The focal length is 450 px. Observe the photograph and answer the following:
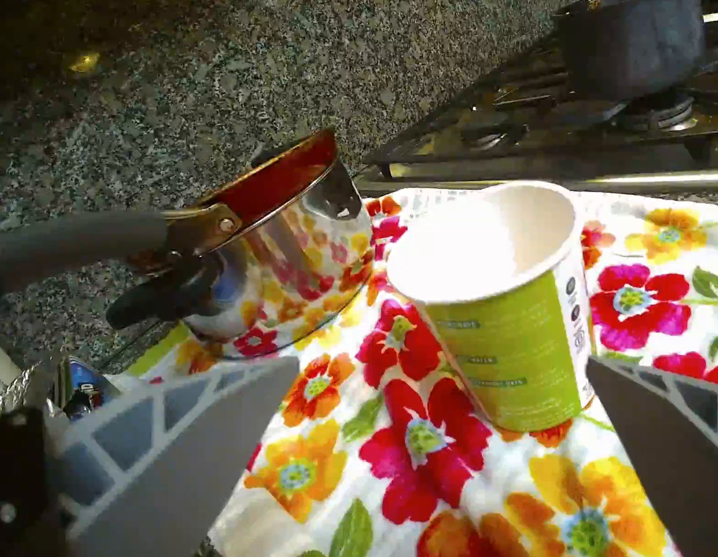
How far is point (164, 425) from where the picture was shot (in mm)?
82

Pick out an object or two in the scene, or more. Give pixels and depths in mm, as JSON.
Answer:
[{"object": "flowered towel", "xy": [489, 517], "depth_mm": 177}]

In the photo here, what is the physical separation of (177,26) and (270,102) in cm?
14.6

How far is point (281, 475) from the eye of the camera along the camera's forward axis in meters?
0.256

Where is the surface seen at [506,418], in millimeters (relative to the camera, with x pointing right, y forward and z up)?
(66, 199, -65)

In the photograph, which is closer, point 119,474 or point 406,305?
point 119,474

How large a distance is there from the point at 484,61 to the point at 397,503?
86.3cm

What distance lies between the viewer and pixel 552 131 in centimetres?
43.5

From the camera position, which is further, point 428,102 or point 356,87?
point 428,102

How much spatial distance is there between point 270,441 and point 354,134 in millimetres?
520

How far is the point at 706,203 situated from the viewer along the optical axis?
0.863ft

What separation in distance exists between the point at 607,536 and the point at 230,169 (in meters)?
0.564

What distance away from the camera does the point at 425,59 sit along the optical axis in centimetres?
74.9

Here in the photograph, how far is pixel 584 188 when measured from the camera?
1.147 ft

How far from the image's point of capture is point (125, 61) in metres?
0.497

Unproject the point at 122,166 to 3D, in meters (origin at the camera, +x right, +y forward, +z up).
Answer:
(-0.273, 0.516, 0.124)

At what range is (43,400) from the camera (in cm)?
24.6

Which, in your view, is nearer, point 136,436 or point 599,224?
point 136,436
